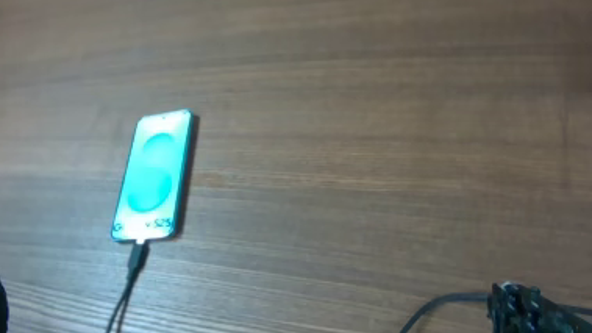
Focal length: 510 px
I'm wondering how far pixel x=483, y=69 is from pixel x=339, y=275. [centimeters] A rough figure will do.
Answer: roughly 24 centimeters
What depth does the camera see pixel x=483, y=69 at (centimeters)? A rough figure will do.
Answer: roughly 48 centimeters
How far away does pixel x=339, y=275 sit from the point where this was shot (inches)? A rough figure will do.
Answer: roughly 16 inches
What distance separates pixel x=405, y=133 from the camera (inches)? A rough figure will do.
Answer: roughly 18 inches
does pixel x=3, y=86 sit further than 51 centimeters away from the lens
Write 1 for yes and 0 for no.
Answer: 1
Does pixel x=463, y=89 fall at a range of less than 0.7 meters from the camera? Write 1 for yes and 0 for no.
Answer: 1
